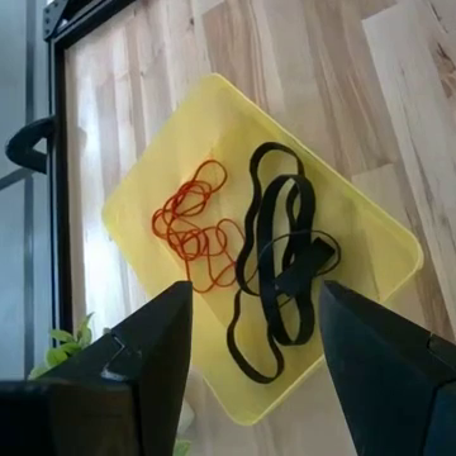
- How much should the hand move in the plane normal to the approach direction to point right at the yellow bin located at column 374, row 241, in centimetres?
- right 11.1cm, then down 6.7cm
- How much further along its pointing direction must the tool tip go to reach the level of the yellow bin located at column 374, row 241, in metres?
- about 0.218m
